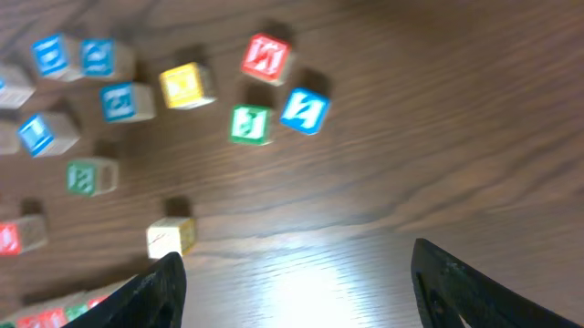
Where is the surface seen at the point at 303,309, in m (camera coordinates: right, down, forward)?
(0.014, 0.144, 0.288)

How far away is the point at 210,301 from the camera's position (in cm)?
30.2

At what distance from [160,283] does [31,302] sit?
1.281ft

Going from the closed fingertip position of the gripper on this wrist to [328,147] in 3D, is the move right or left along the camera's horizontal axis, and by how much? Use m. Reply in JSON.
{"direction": "right", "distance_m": 0.036}

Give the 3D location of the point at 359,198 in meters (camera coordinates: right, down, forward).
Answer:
(0.063, 0.032, 0.267)

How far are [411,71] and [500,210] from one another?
0.141 m

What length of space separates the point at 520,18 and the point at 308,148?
0.647 ft

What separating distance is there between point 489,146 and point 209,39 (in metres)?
0.262

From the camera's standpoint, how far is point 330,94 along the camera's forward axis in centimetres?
26.1

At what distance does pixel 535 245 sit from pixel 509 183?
58mm

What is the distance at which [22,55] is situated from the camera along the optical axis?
0.995 feet

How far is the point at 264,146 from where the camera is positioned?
275 mm

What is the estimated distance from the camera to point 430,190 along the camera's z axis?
257mm

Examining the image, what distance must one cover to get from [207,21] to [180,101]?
8.2 centimetres

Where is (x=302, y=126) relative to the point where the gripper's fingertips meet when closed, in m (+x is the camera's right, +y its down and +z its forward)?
(0.011, -0.064, 0.142)

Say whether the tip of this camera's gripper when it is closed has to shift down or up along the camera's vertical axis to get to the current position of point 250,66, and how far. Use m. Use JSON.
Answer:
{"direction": "up", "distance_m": 0.112}

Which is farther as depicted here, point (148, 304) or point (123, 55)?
point (123, 55)

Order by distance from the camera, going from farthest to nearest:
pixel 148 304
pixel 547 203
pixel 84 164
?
pixel 84 164 → pixel 547 203 → pixel 148 304

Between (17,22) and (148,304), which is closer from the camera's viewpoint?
(148,304)

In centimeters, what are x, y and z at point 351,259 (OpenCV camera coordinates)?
(5.8, 9.0, 27.5)

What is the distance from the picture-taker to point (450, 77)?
0.245 m

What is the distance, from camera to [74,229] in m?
0.318

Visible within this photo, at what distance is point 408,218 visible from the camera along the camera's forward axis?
10.34 inches

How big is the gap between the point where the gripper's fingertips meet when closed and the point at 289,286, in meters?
0.211

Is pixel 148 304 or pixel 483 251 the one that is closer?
pixel 148 304

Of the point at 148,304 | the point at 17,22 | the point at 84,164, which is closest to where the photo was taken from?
the point at 148,304

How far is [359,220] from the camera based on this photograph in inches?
10.61
